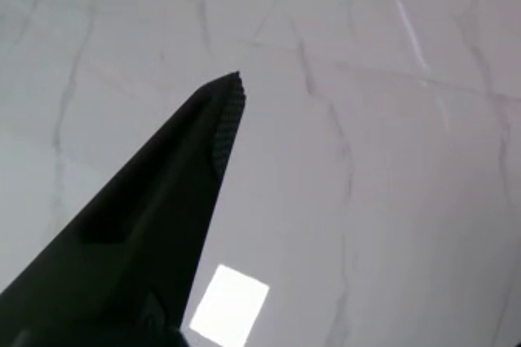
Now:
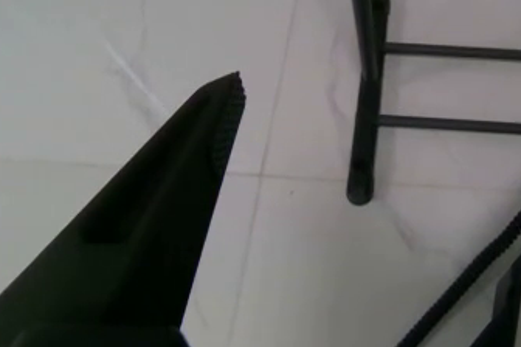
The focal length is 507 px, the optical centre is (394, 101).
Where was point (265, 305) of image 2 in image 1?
out of view
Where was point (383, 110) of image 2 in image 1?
out of view
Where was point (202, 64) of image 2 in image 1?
out of view
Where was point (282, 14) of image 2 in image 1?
out of view
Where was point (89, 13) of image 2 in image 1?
out of view
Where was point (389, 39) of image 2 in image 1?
out of view
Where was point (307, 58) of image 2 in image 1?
out of view
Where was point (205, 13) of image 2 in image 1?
out of view
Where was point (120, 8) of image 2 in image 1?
out of view
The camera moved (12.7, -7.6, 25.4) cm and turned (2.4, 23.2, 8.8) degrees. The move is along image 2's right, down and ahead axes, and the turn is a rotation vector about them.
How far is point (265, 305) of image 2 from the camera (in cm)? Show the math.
Same point in image 1: out of view, so can't triangulate
Estimated depth ≈ 70.2 cm
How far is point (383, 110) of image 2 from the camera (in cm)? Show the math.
Same point in image 1: out of view, so can't triangulate
Estimated depth ≈ 83.9 cm
